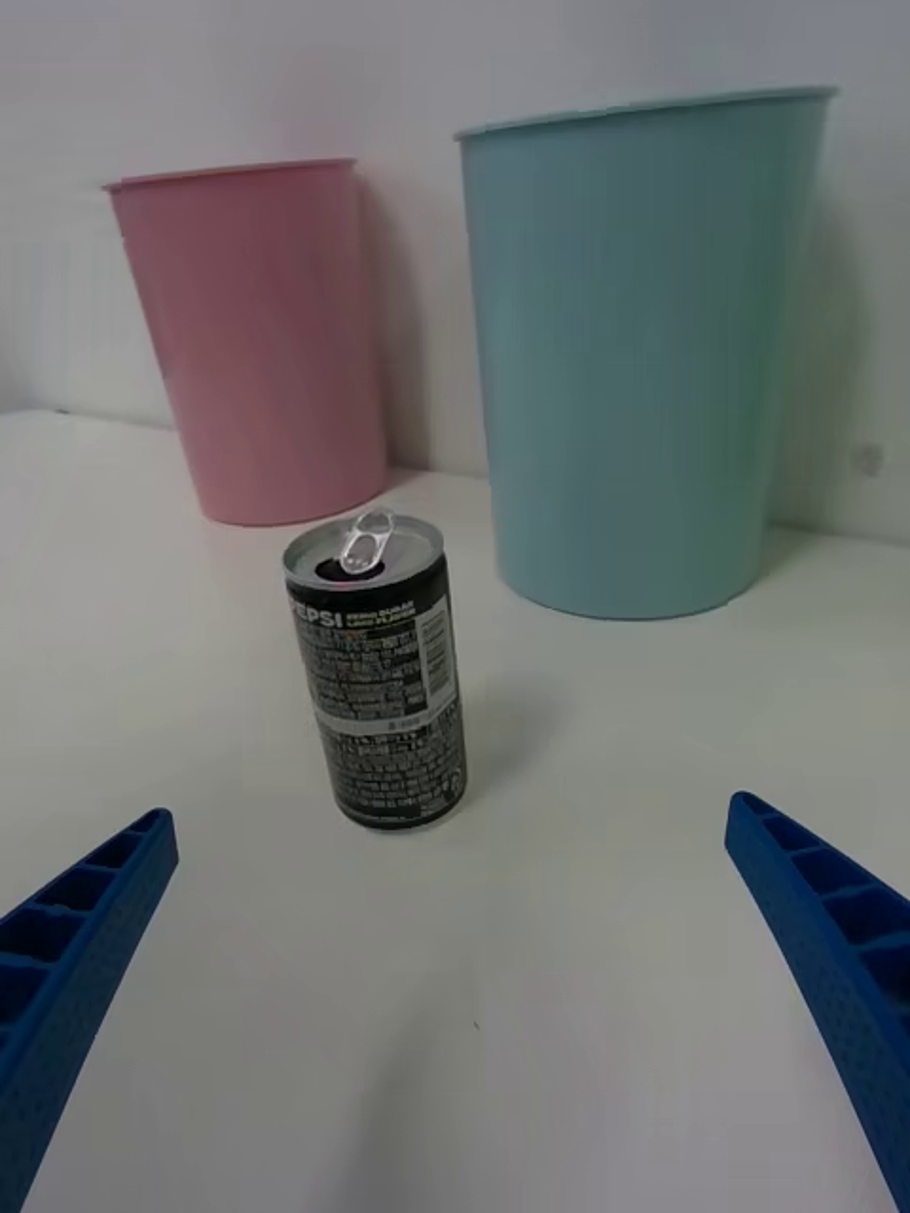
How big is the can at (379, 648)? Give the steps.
Actual span ≈ 11.0 cm
Edge pixels: (356, 518), (412, 824)
Apparent span = √((412 - 356)² + (824 - 518)²) = 311 px
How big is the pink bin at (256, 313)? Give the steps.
Actual span ≈ 22.1 cm
Edge pixels: (231, 168), (268, 523)
Apparent span = √((268 - 231)² + (523 - 168)²) = 357 px
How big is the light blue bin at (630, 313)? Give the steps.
Actual span ≈ 22.0 cm
Edge pixels: (644, 104), (690, 610)
Apparent span = √((690 - 644)² + (610 - 104)²) = 508 px
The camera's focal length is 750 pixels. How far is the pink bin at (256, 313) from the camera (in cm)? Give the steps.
Depth = focal length · actual span / apparent span = 750 · 22.1 / 357 = 46.4 cm
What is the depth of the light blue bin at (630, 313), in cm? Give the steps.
Depth = focal length · actual span / apparent span = 750 · 22.0 / 508 = 32.5 cm
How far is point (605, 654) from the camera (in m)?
0.36
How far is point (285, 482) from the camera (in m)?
0.52
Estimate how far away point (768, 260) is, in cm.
30.3
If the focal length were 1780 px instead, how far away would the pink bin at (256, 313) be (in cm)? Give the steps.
Depth = focal length · actual span / apparent span = 1780 · 22.1 / 357 = 110.2 cm
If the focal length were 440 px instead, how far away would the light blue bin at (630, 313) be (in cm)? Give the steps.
Depth = focal length · actual span / apparent span = 440 · 22.0 / 508 = 19.1 cm
